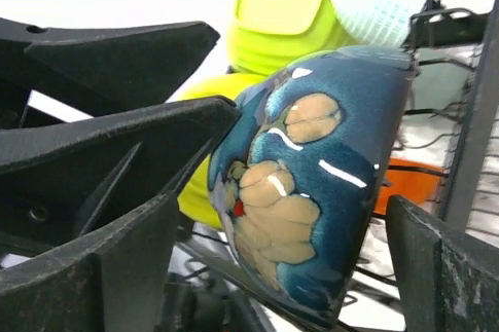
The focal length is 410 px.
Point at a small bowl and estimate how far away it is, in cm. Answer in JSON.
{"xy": [297, 170], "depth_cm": 12.7}
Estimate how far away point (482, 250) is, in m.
0.09
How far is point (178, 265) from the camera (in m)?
0.72
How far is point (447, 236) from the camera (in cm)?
10.0
